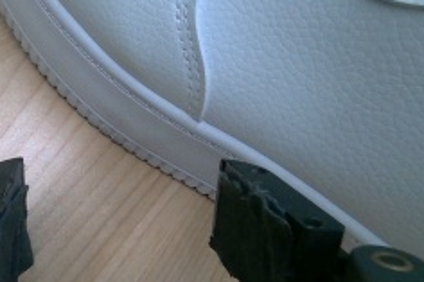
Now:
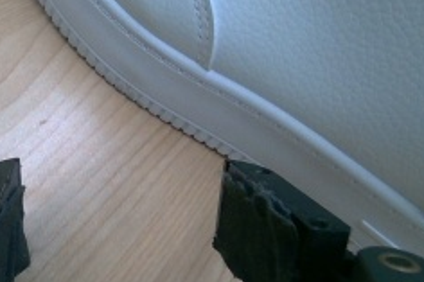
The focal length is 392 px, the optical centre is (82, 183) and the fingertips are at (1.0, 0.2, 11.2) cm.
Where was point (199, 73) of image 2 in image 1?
[189, 124]
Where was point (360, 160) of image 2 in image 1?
[363, 221]
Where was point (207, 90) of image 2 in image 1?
[198, 141]
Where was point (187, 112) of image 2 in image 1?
[177, 159]
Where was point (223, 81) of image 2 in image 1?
[216, 133]
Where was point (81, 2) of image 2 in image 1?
[60, 43]
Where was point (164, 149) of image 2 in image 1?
[155, 195]
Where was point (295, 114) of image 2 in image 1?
[294, 171]
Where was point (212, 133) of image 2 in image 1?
[203, 181]
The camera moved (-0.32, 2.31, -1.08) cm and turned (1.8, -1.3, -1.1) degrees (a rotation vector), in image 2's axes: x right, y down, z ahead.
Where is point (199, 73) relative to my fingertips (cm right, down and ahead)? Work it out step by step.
Same point in image 1: (189, 124)
Lens distortion: small
Corrected for the turn = (189, 124) rotated by (-1.8, 1.3, 1.1) degrees = (199, 138)
Parallax in y = 138 - 73 = 65 px
Pixels from centre = 138 - 183 = -45 px
Depth = (focal length * move down - pixels from centre * move ahead) / parallax = (392 * 2.31 - (-45) * (-1.08)) / 65 = (905.52 - 48.6) / 65 = 856.92 / 65 = 13.2 cm
Right of the camera = (x - centre x) * depth / focal length = (199 - 82) * 13.2 / 392 = 3.9 cm
Down from the camera = (y - centre y) * depth / focal length = (73 - 183) * 13.2 / 392 = -3.7 cm
Offset = (right, down, depth) - fingertips = (3.9, -3.7, 13.2) - (1.0, 0.2, 11.2) = (2.9, -3.9, 2.0) cm
Between the fingers? no
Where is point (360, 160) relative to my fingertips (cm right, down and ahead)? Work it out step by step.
Same point in image 1: (363, 221)
Lens distortion: small
Corrected for the turn = (363, 221) rotated by (-1.8, 1.3, 1.1) degrees = (377, 240)
Parallax in y = 240 - 160 = 80 px
Pixels from centre = 240 - 183 = 57 px
Depth = (focal length * move down - pixels from centre * move ahead) / parallax = (392 * 2.31 - 57 * (-1.08)) / 80 = (905.52 - (-61.56)) / 80 = 967.08 / 80 = 12.1 cm
Right of the camera = (x - centre x) * depth / focal length = (360 - 82) * 12.1 / 392 = 8.6 cm
Down from the camera = (y - centre y) * depth / focal length = (160 - 183) * 12.1 / 392 = -0.7 cm
Offset = (right, down, depth) - fingertips = (8.6, -0.7, 12.1) - (1.0, 0.2, 11.2) = (7.6, -0.9, 0.9) cm
Between the fingers? no
